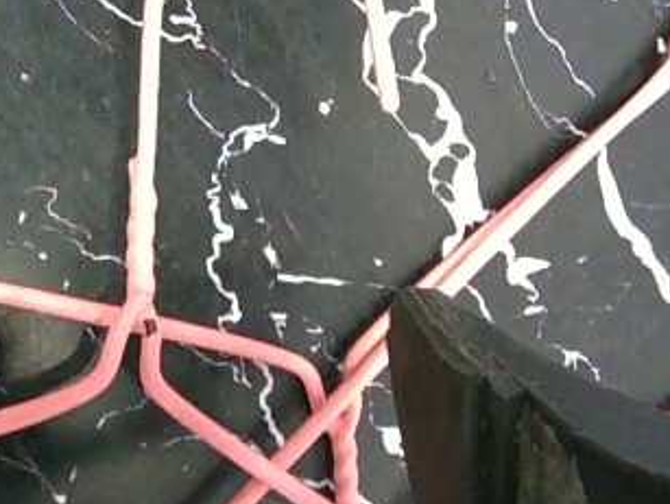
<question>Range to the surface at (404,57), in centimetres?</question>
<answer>The surface at (404,57) sits about 21.7 cm away.</answer>
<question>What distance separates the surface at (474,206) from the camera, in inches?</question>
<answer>Approximately 8.9 in.</answer>
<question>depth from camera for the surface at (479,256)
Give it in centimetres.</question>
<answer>The depth is 21.4 cm.</answer>
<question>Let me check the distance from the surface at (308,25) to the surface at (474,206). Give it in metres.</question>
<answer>Roughly 0.063 m in a straight line.</answer>
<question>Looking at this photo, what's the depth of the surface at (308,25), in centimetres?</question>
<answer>20.4 cm, roughly.</answer>
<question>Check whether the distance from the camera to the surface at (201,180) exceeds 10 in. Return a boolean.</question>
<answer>False</answer>
